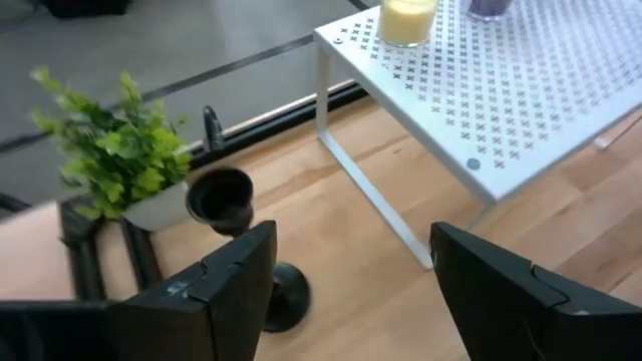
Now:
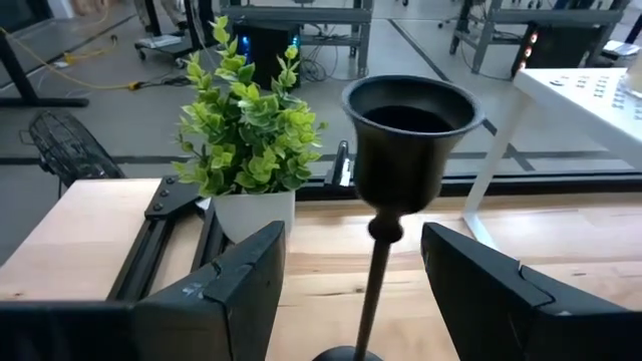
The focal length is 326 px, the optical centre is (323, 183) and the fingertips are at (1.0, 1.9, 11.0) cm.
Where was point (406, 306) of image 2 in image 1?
[295, 221]
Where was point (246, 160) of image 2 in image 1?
[133, 177]
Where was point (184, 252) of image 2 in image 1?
[116, 253]
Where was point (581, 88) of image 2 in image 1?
[354, 41]
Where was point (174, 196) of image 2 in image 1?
[81, 218]
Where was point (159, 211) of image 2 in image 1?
[77, 235]
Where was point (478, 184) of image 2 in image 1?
[320, 106]
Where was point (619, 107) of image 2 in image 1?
[375, 57]
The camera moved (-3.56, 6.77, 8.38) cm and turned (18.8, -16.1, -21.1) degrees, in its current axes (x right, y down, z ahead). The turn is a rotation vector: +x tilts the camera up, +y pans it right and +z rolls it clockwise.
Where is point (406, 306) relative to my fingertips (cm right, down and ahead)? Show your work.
In image 1: (295, 221)
Lens distortion: small
Corrected for the turn = (295, 221) rotated by (-18.8, 16.1, 21.1) degrees = (353, 340)
Shift in x = 353 − 406 = -53 px
Pixels from centre = 353 − 323 = 30 px
Depth = (focal length × move right − pixels from centre × move ahead) / shift = (326 × (-3.56) − 30 × 8.38) / (-53) = (-1160.56 − 251.4) / (-53) = -1411.96 / (-53) = 26.6 cm
Right of the camera = (x − centre x) × depth / focal length = (406 − 323) × 26.6 / 326 = 6.8 cm
Down from the camera = (y − centre y) × depth / focal length = (306 − 183) × 26.6 / 326 = 10.0 cm
Offset = (right, down, depth) − fingertips = (6.8, 10.0, 26.6) − (1.0, 1.9, 11.0) = (5.8, 8.1, 15.6) cm
Would the fingertips close on that exact spot? no
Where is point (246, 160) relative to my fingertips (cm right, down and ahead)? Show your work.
In image 1: (133, 177)
Lens distortion: small
Corrected for the turn = (133, 177) rotated by (-18.8, 16.1, 21.1) degrees = (232, 233)
Shift in y = 233 − 160 = 73 px
Pixels from centre = 233 − 183 = 50 px
Depth = (focal length × move down − pixels from centre × move ahead) / shift = (326 × 6.77 − 50 × 8.38) / 73 = (2207.02 − 419) / 73 = 1788.02 / 73 = 24.5 cm
Right of the camera = (x − centre x) × depth / focal length = (246 − 323) × 24.5 / 326 = -5.8 cm
Down from the camera = (y − centre y) × depth / focal length = (160 − 183) × 24.5 / 326 = -1.7 cm
Offset = (right, down, depth) − fingertips = (-5.8, -1.7, 24.5) − (1.0, 1.9, 11.0) = (-6.8, -3.6, 13.5) cm
Would the fingertips close on that exact spot? no
